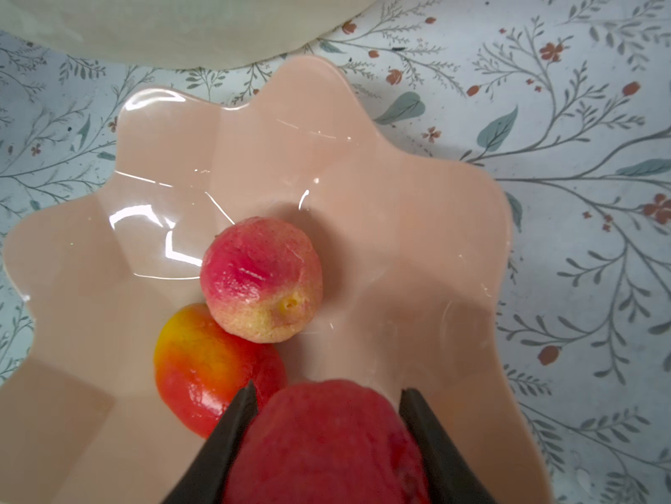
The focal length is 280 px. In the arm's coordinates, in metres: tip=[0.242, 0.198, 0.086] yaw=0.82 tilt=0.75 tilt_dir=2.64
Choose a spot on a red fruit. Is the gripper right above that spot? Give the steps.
Red fruit: at (322, 435)
Spot straight below the gripper: (331, 407)
Offset right in the picture ≈ 0.005 m (as if seen from straight overhead; perspective puts the point's pixel left of the landing spot)
Offset up in the picture ≈ 0.002 m
Picture right, in the arm's axes = (cos(yaw), sin(yaw)) = (cos(0.82), sin(0.82)) = (0.682, 0.731)
Picture up, in the arm's axes = (-sin(yaw), cos(yaw)) = (-0.731, 0.682)
Move = offset right · picture right + offset up · picture up = 0.005 · (0.682, 0.731) + 0.002 · (-0.731, 0.682) = (0.002, 0.005) m
New position = tip + move = (0.242, 0.198) + (0.002, 0.005) = (0.244, 0.203) m
Length of the move = √(0.002² + 0.005²) = 0.005 m
Lined up (within 0.02 m)? 0.005 < 0.02, so yes
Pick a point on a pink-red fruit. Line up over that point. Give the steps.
Pink-red fruit: at (261, 279)
Spot straight below the gripper: (331, 407)
Offset right in the picture ≈ -0.035 m
Offset up in the picture ≈ 0.043 m
Picture right, in the arm's axes = (cos(yaw), sin(yaw)) = (cos(0.82), sin(0.82)) = (0.682, 0.731)
Picture up, in the arm's axes = (-sin(yaw), cos(yaw)) = (-0.731, 0.682)
Move = offset right · picture right + offset up · picture up = -0.035 · (0.682, 0.731) + 0.043 · (-0.731, 0.682) = (-0.055, 0.004) m
New position = tip + move = (0.242, 0.198) + (-0.055, 0.004) = (0.187, 0.202) m
Length of the move = √((-0.055)² + 0.004²) = 0.055 m
Lined up already (within 0.02 m)? 0.055 ≥ 0.02, so no
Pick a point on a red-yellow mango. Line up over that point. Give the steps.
Red-yellow mango: at (209, 366)
Spot straight below the gripper: (331, 407)
Offset right in the picture ≈ -0.067 m
Offset up in the picture ≈ 0.006 m
Picture right, in the arm's axes = (cos(yaw), sin(yaw)) = (cos(0.82), sin(0.82)) = (0.682, 0.731)
Picture up, in the arm's axes = (-sin(yaw), cos(yaw)) = (-0.731, 0.682)
Move = offset right · picture right + offset up · picture up = -0.067 · (0.682, 0.731) + 0.006 · (-0.731, 0.682) = (-0.050, -0.045) m
New position = tip + move = (0.242, 0.198) + (-0.050, -0.045) = (0.192, 0.153) m
Length of the move = √((-0.050)² + (-0.045)²) = 0.067 m
Lined up already (within 0.02 m)? 0.067 ≥ 0.02, so no
